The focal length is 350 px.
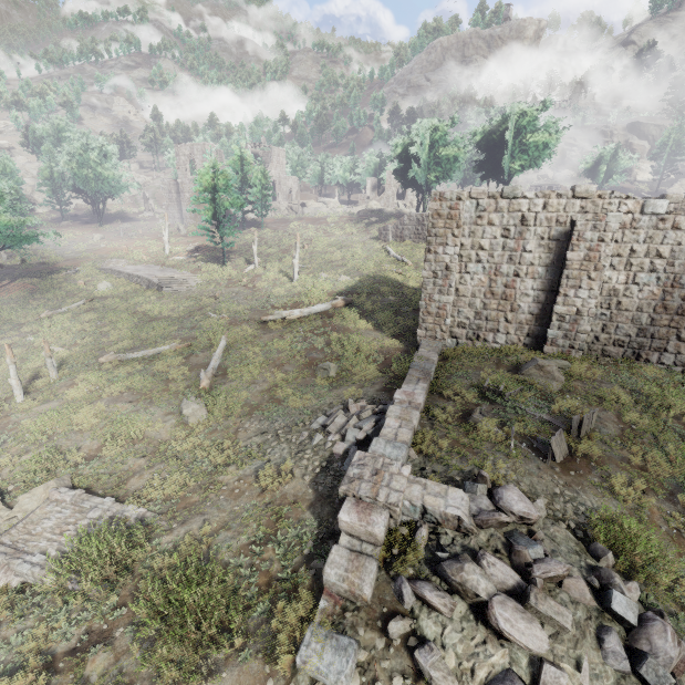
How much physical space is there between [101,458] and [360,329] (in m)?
12.3

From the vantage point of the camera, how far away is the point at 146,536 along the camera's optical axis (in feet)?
26.0

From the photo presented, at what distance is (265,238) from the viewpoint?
144 feet

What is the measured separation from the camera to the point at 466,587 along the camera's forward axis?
569 cm

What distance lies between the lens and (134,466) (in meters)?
10.7

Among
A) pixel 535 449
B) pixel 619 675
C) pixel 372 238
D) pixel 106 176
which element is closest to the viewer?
pixel 619 675

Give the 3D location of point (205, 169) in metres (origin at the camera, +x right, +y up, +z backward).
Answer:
(-11.94, 14.99, -30.87)

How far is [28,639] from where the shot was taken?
6148 mm

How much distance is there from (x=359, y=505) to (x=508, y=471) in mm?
4048

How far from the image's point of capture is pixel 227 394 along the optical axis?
13.1 meters

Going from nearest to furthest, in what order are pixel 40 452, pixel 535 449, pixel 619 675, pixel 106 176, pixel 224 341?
pixel 619 675 < pixel 535 449 < pixel 40 452 < pixel 224 341 < pixel 106 176

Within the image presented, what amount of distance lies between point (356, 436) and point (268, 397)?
5136 millimetres

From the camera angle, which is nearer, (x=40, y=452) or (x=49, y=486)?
(x=49, y=486)

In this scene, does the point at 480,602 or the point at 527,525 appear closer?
the point at 480,602

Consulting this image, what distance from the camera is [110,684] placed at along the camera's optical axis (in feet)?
17.8

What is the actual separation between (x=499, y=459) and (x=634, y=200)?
1014cm

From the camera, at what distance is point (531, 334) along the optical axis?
1451 centimetres

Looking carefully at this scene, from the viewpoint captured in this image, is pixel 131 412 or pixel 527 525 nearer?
pixel 527 525

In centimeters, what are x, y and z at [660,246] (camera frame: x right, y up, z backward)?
(1079, 327, -1213)

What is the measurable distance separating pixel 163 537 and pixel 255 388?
22.6 ft

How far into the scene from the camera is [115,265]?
125 ft

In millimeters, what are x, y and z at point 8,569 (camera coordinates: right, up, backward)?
(-6864, -4658, -7183)

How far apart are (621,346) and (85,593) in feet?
57.8
